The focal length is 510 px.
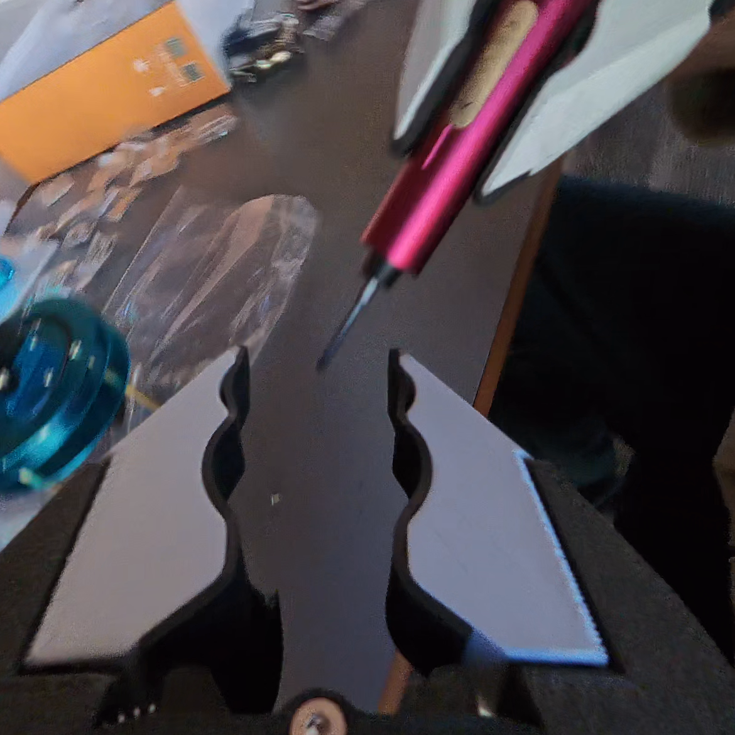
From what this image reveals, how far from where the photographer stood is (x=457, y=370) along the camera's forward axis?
267 millimetres

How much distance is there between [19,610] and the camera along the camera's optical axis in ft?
0.200

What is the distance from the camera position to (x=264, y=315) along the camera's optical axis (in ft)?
1.103

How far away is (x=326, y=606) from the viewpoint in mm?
222

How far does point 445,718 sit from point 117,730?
34 millimetres

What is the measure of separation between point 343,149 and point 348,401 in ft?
0.738

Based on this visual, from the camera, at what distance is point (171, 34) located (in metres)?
0.473

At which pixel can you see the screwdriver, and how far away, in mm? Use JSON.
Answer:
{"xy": [458, 111], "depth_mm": 131}

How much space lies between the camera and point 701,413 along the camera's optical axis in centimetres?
38.6

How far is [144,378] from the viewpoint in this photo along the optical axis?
341 mm

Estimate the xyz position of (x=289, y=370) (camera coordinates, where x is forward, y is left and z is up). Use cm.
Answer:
(30.5, 4.9, -0.3)

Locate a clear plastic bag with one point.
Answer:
(220, 269)

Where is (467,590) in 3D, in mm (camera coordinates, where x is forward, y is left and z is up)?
(69, -14, -31)

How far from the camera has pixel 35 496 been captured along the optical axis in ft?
1.043
